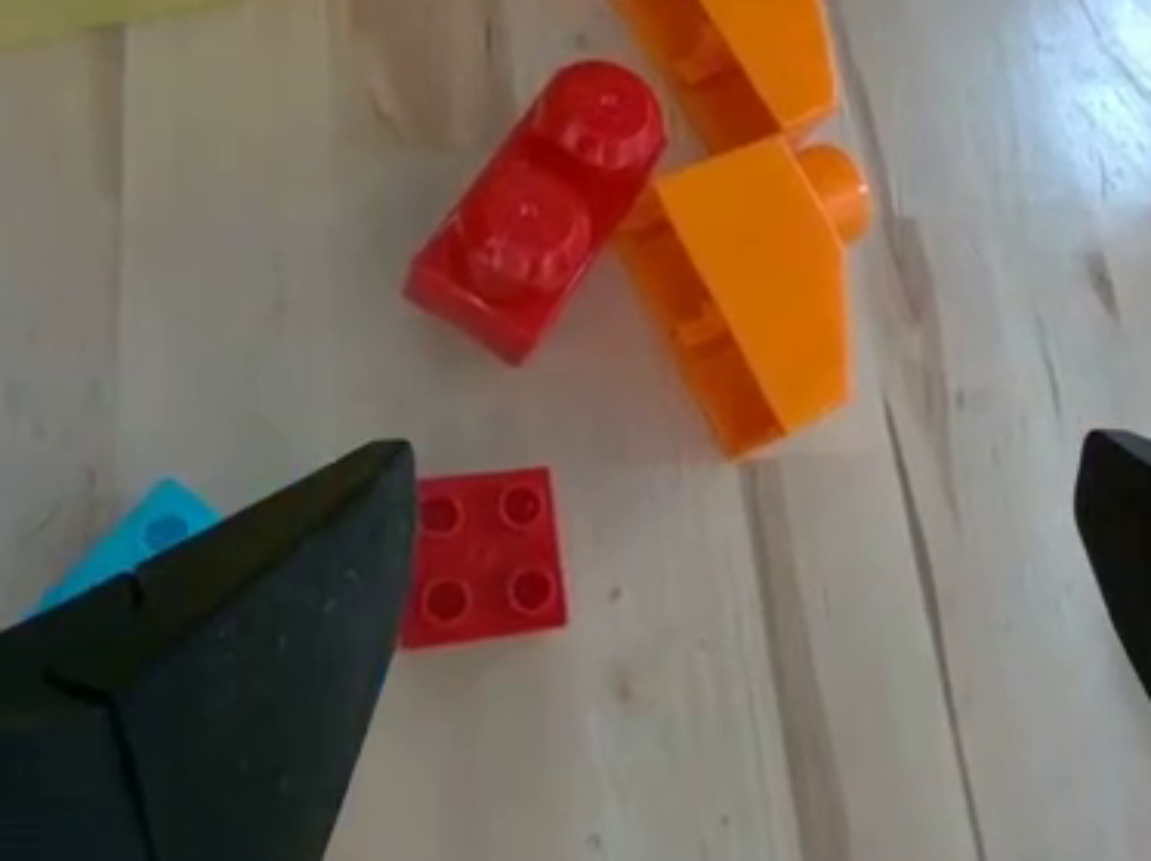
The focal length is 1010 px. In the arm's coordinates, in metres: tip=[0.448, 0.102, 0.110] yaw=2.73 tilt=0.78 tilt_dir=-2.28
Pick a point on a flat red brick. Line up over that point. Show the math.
Flat red brick: at (479, 553)
Where the gripper would land: (567, 607)
Error right in the picture ≈ -0.022 m
Error up in the picture ≈ 0.007 m
Picture right, in the arm's axes = (cos(yaw), sin(yaw)) = (cos(2.73), sin(2.73)) = (-0.916, 0.400)
Picture up, in the arm's axes = (-sin(yaw), cos(yaw)) = (-0.400, -0.916)
Move = error right * picture right + error up * picture up = -0.022 * (-0.916, 0.400) + 0.007 * (-0.400, -0.916) = (0.017, -0.015) m
Goal = tip + move = (0.448, 0.102) + (0.017, -0.015) = (0.465, 0.087) m
Length of the move = sqrt(0.017^2 + (-0.015)^2) = 0.023 m
Lined up already (within 0.02 m)? 0.023 >= 0.02, so no
